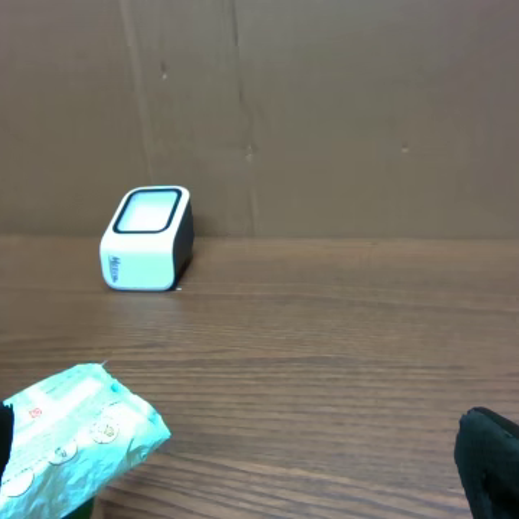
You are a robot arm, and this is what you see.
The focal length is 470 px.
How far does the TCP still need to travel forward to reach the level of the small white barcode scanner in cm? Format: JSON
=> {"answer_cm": 41.0}
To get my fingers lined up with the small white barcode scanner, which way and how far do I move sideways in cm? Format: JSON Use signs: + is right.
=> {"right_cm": -10.0}
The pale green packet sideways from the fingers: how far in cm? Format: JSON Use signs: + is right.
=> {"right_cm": -6.7}
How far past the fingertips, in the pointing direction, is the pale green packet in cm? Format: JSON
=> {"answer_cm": 9.0}
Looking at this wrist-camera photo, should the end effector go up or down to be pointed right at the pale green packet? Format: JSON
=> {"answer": "down"}
